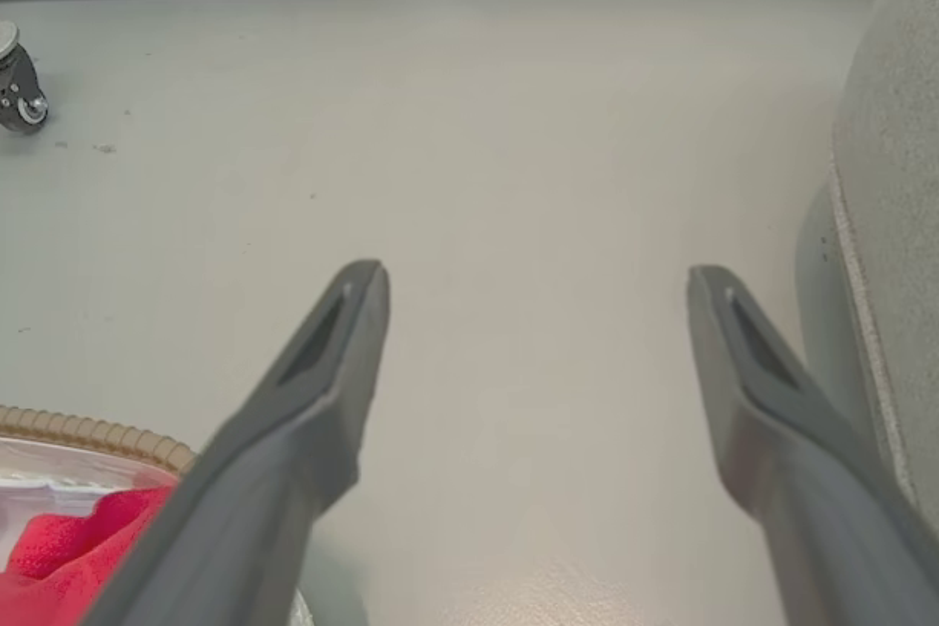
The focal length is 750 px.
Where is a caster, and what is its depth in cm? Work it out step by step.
Pixel: (8, 97)
Edge pixels: (3, 125), (10, 49)
Size in pixels = √((10 - 3)² + (125 - 49)²) = 76 px
Actual size ≈ 5.8 cm
Depth = focal length × actual size / size in pixels = 750 × 5.8 / 76 = 57.2 cm
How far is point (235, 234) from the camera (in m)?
0.520
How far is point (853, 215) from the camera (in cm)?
33.1
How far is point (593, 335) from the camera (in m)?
0.449
